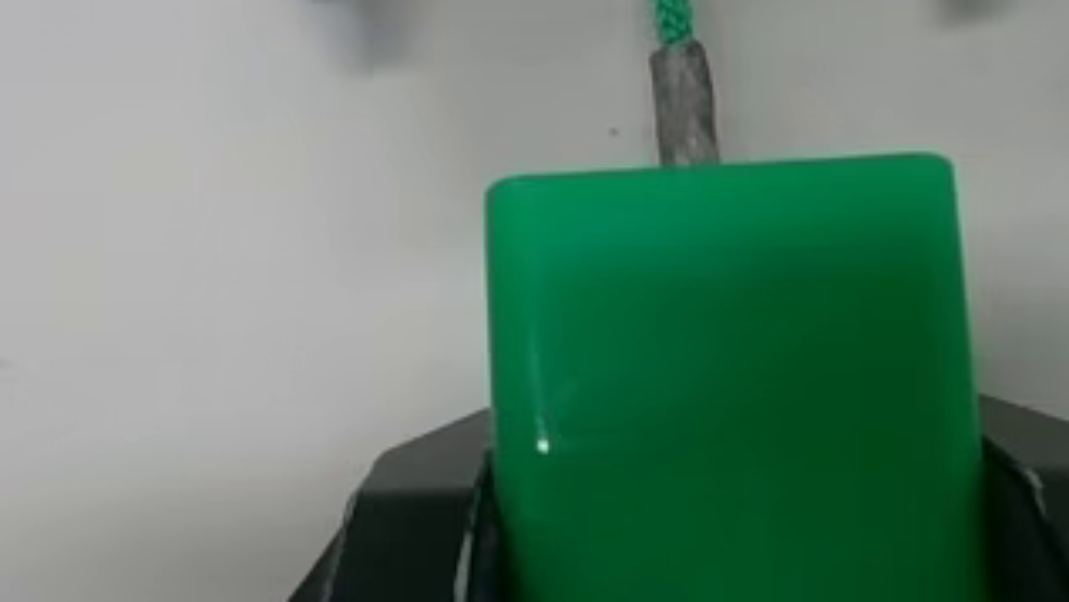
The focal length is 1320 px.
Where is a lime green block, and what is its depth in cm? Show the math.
Location: (734, 385)
Endpoints: (496, 422), (972, 396)
Size in the image = sqrt((972 - 496)^2 + (422 - 396)^2) = 477 px
Real size ≈ 2.9 cm
Distance from the camera = focal length * real size / size in the image = 1320 * 2.9 / 477 = 8.0 cm
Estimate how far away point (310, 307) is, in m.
0.103
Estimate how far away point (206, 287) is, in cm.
10.4
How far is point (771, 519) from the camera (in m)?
0.078
